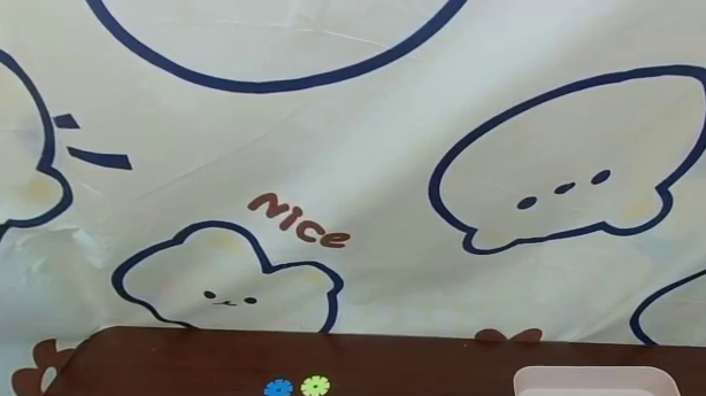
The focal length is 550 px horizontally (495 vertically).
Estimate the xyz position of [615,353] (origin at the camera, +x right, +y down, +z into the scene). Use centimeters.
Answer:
(34.0, 22.2, 64.8)

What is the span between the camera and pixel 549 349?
0.664m

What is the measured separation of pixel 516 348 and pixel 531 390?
10.7 cm

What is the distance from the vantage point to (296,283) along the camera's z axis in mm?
638

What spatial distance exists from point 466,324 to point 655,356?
253mm

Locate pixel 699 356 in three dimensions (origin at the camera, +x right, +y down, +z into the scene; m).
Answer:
(0.447, 0.224, 0.626)

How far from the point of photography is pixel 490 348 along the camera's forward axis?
668 mm

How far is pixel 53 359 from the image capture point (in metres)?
0.688

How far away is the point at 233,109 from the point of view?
48.3 cm

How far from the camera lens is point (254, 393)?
2.084 feet

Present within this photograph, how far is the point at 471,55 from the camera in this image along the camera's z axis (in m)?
0.429

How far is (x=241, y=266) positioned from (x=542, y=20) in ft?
1.298

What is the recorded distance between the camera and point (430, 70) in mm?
443

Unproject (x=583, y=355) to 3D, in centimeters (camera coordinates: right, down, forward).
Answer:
(29.4, 22.3, 64.6)

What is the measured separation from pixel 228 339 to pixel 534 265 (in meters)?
0.398

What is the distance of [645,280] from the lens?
0.573 meters

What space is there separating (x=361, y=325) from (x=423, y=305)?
8.8 centimetres
